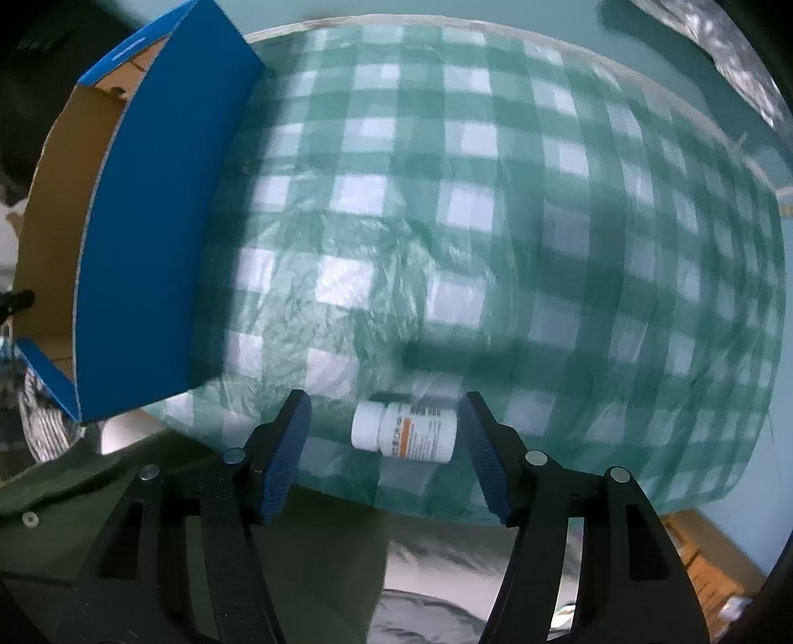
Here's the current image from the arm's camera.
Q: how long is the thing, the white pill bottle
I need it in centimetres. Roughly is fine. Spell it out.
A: six centimetres
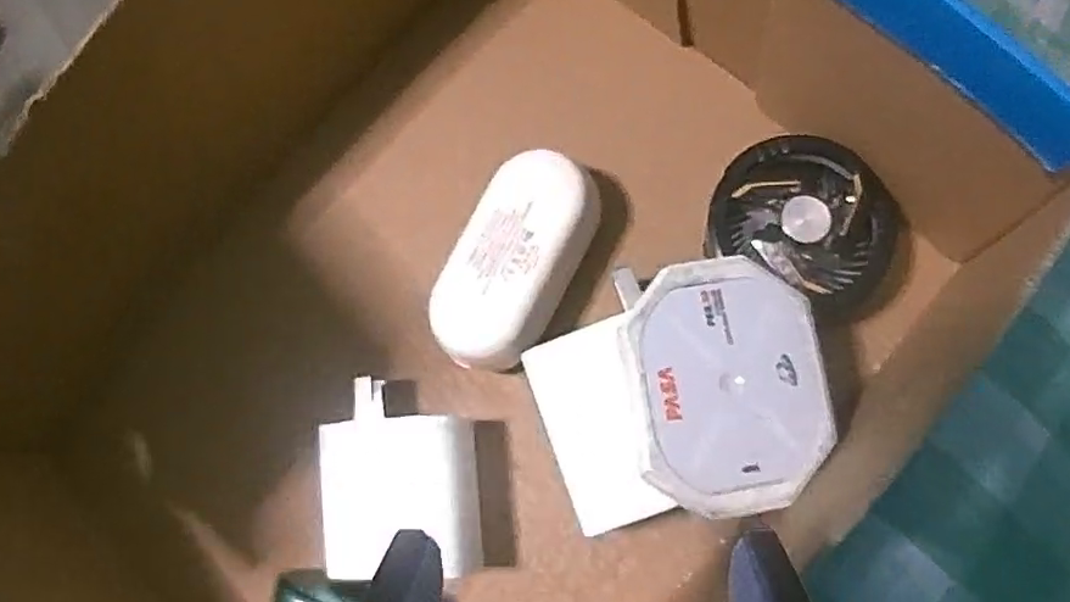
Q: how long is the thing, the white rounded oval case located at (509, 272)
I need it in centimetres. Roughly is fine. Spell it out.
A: seven centimetres
